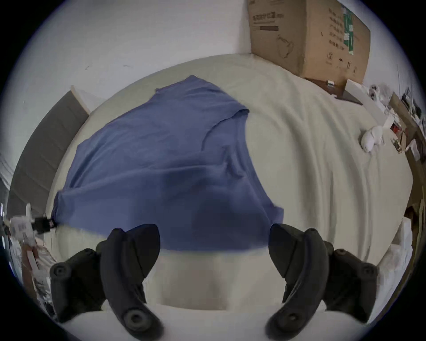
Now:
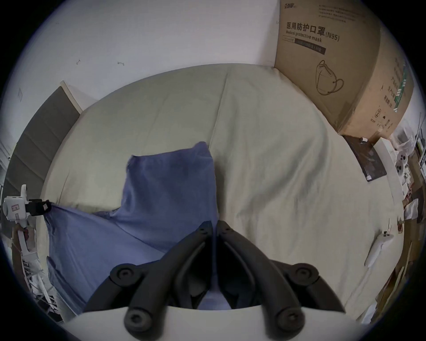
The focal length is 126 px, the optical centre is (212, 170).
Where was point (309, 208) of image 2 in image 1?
[273, 99]
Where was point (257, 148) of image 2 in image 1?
[232, 83]
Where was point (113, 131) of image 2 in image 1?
[131, 102]
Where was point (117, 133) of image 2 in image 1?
[136, 101]
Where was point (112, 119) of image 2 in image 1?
[128, 99]
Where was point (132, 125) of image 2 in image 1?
[147, 94]
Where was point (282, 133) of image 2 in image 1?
[249, 77]
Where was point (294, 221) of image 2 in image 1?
[262, 102]
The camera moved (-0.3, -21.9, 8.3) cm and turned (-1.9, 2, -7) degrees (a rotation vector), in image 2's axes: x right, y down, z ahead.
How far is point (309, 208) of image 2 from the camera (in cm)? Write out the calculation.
Same point in image 1: (273, 99)
Lens distortion: too large to triangulate
Depth by eye ~ 15.9 cm
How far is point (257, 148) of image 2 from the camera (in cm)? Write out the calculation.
Same point in image 1: (232, 83)
Lens distortion: too large to triangulate
Depth by eye ~ 22.2 cm
